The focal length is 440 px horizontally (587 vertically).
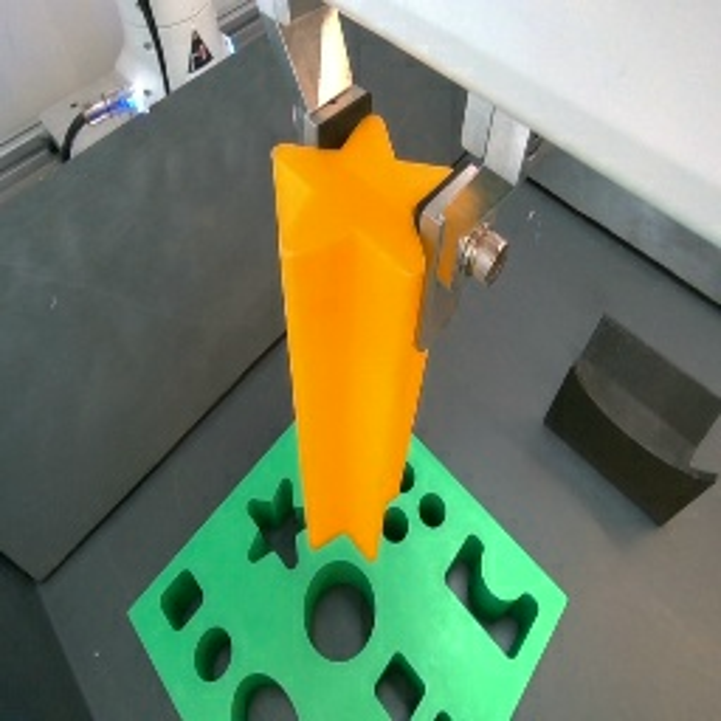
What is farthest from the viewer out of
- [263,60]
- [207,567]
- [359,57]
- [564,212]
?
[564,212]

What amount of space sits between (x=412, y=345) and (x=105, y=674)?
363mm

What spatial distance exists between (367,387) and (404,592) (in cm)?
21.9

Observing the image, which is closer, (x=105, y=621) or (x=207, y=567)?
(x=207, y=567)

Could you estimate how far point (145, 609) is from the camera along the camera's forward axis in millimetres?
323

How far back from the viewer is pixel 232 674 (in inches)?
11.98

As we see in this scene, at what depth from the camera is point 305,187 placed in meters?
0.124

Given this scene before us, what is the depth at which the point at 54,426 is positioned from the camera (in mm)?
374

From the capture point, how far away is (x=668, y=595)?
36.7 cm

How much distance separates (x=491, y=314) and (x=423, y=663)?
0.301 m

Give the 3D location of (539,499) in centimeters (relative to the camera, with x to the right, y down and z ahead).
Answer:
(17.3, 9.4, 40.5)

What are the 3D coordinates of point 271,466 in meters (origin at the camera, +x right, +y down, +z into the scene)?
(-0.068, 0.065, 0.372)

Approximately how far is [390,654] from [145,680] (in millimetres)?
198

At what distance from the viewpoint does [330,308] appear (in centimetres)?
12.3

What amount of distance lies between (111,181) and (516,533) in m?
0.431

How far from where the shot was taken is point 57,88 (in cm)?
77.4

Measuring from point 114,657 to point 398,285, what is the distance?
37.2 centimetres

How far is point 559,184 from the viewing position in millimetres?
595

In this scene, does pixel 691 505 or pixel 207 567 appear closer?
pixel 207 567

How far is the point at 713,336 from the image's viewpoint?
0.482 meters

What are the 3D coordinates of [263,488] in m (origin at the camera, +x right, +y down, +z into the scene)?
(-0.073, 0.077, 0.364)

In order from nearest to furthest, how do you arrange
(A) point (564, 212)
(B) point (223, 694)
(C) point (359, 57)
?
(B) point (223, 694) < (C) point (359, 57) < (A) point (564, 212)

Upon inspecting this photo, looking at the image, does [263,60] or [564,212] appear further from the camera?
[564,212]
